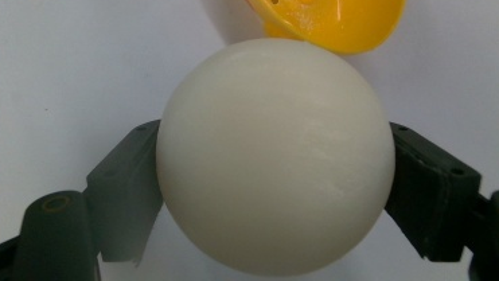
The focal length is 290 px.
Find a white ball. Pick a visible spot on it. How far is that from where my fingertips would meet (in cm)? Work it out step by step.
Where the fingertips would meet: pixel (266, 136), depth ~ 11.2 cm
White ball: pixel (276, 145), depth ~ 6.8 cm
Forward = object depth - fingertip depth = 6.8 - 11.2 = -4.4 cm
Right of the fingertips ~ -0.1 cm
Down from the fingertips ~ 0.0 cm
Distance = sqrt(forward**2 + right**2 + down**2) = sqrt((-4.4)**2 + (-0.1)**2 + 0.0**2) = 4.4 cm
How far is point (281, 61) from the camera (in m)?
0.07
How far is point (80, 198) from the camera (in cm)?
6.4
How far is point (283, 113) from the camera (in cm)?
6.9
